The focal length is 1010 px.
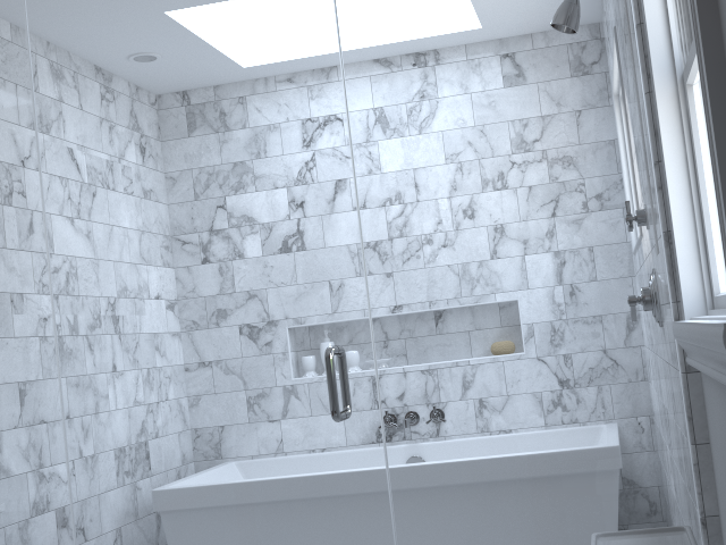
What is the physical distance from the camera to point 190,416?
659cm

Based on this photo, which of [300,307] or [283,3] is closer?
[300,307]

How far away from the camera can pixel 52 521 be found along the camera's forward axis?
17.9ft

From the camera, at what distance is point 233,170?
7289 mm

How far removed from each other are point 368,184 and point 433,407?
5.62 ft

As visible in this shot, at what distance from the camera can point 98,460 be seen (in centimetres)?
581

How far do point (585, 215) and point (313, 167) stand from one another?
1.94 meters

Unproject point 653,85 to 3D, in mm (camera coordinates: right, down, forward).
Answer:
(646, -415, 2196)

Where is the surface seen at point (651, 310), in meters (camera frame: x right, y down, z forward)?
(1.50, 0.20, 5.14)

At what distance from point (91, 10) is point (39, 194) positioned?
1.38 metres

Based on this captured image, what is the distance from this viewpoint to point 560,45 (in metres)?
7.48

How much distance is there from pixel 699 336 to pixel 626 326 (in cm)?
514

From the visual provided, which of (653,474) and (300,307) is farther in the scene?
(300,307)

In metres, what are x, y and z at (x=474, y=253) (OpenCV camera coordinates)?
(0.75, -0.13, 6.75)

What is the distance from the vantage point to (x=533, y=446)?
6.15 m

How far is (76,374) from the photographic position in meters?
5.97

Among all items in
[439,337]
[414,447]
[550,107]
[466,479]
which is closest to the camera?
[466,479]

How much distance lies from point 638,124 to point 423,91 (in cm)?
214

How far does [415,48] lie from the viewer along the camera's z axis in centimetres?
748

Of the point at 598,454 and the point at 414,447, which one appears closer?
the point at 598,454

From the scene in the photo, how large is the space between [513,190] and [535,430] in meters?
1.73

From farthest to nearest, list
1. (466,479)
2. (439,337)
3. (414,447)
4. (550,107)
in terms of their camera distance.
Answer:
1. (550,107)
2. (439,337)
3. (414,447)
4. (466,479)

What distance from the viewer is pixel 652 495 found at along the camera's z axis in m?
6.18
